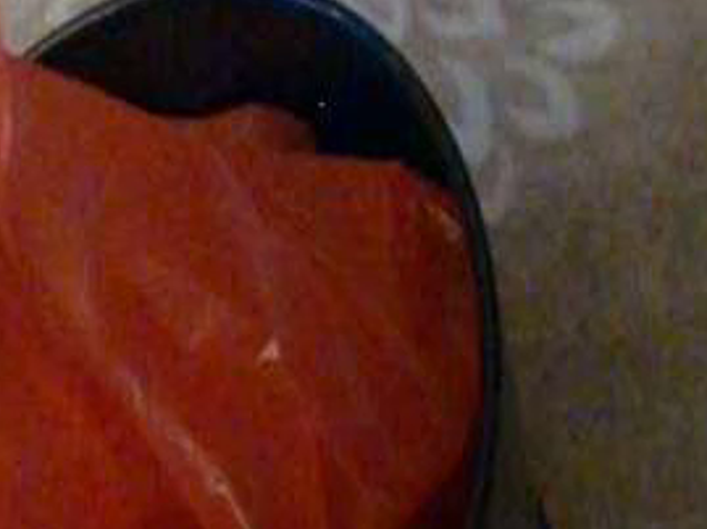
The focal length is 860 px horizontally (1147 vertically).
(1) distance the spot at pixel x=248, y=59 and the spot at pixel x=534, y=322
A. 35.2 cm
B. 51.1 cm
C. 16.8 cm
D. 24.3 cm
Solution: D
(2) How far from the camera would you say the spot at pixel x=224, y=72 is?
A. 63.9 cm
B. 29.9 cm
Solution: B
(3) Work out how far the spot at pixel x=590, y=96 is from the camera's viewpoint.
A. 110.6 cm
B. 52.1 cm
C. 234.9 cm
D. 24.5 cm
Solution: B
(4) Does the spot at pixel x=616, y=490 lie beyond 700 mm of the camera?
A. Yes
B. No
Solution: B
